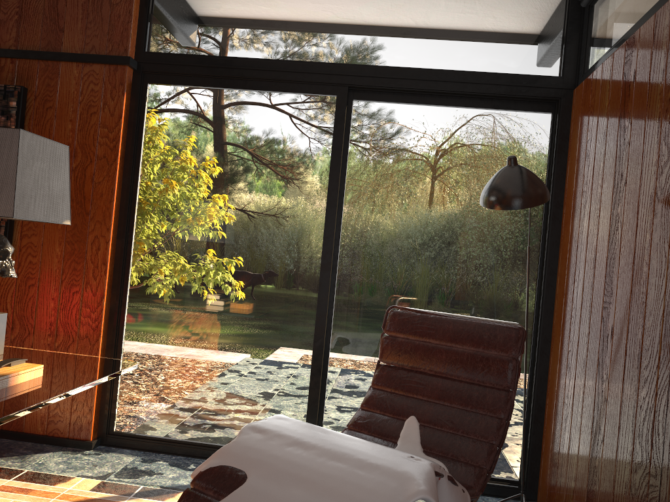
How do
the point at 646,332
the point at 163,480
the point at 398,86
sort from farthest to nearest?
the point at 398,86 → the point at 163,480 → the point at 646,332

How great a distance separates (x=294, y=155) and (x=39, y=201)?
1.32 m

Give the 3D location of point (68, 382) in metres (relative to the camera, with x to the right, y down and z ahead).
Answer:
(-0.77, 0.38, 1.67)

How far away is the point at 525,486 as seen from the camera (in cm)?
276

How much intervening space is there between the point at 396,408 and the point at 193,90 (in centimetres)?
187

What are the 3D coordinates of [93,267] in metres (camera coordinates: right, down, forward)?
(-1.21, 0.08, 2.91)

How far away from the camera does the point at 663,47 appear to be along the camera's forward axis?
1827 millimetres

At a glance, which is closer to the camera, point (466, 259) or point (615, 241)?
point (615, 241)

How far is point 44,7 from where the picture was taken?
2966mm

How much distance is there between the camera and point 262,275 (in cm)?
291

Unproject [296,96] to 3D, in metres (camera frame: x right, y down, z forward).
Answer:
(-0.20, -0.78, 2.91)

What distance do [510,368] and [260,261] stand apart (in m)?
1.34

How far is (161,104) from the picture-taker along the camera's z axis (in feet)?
9.78

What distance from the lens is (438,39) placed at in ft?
9.35

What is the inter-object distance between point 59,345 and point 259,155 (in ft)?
4.56

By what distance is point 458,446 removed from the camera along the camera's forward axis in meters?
2.02

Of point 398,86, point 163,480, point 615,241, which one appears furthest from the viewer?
point 398,86

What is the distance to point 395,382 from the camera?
91.4 inches

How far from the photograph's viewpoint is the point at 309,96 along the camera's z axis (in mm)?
2908

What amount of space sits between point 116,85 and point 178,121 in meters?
0.35

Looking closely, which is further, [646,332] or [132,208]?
[132,208]

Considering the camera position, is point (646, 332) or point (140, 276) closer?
point (646, 332)

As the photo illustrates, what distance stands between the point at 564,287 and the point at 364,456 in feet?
4.88
